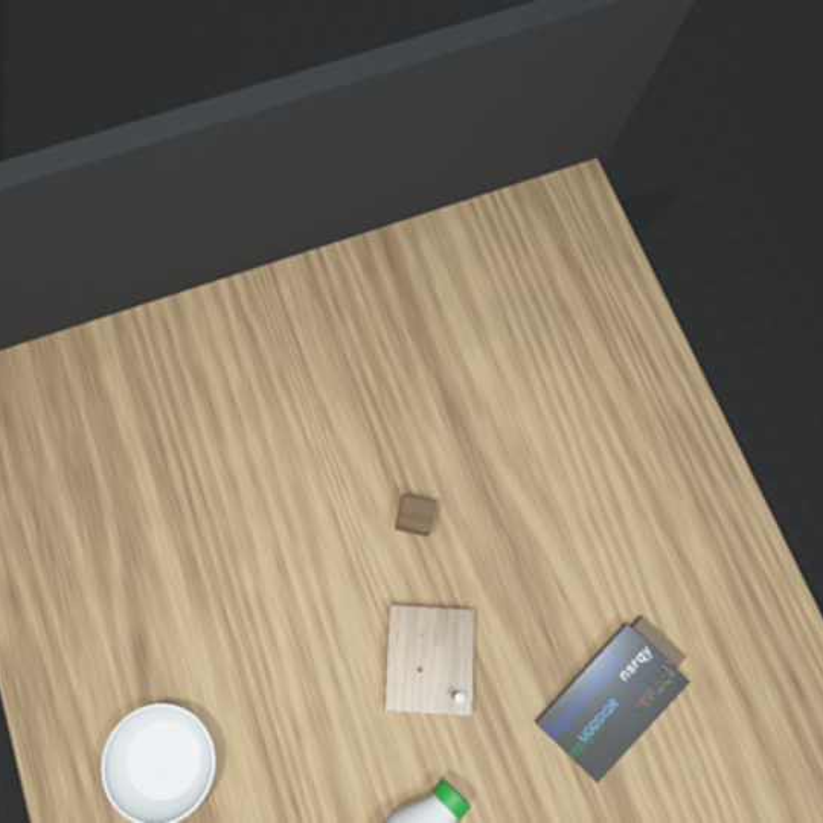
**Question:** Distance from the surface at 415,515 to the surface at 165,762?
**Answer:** 28.7 cm.

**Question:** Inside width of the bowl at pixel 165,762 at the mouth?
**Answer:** 8.6 cm.

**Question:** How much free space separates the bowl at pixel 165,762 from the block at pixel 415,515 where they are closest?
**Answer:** 22.4 cm.

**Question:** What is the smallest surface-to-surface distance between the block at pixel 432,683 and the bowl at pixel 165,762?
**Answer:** 14.0 cm.

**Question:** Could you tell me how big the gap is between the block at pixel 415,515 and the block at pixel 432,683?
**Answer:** 6.0 cm.

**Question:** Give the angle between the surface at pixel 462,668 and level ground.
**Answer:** 0°.

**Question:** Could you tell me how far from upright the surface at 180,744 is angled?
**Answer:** 90°.

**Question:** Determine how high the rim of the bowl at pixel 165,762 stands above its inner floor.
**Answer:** 1.8 cm.

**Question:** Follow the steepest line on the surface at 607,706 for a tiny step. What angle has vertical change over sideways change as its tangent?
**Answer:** 10°.

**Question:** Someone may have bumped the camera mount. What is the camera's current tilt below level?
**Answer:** 75°.

